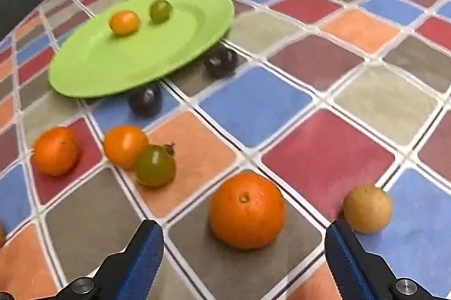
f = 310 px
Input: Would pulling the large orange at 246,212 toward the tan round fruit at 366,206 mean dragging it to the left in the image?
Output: no
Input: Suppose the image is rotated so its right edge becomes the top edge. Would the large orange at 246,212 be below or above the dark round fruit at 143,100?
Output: above
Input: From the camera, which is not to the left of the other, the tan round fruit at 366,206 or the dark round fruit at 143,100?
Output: the tan round fruit
